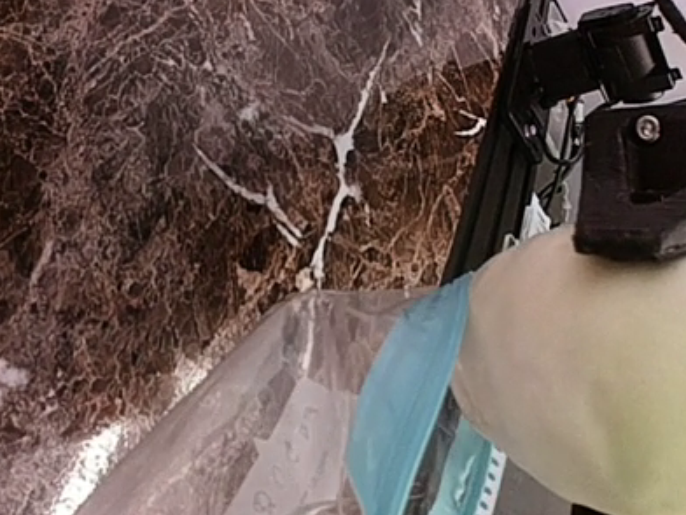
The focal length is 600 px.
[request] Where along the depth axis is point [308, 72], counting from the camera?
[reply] 31.5 cm
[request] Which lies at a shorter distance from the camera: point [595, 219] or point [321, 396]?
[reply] point [595, 219]
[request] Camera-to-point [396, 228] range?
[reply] 35.3 cm
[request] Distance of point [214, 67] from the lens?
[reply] 26.7 cm
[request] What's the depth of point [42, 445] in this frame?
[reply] 18.4 cm
